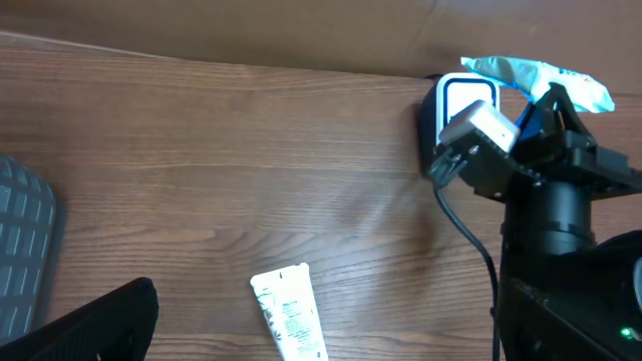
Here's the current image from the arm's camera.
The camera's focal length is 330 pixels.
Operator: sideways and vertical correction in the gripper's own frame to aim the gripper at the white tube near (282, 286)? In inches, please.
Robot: 1.9 in left; 8.1 in down.
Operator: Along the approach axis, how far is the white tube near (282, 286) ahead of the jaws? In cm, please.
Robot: 21.9 cm.
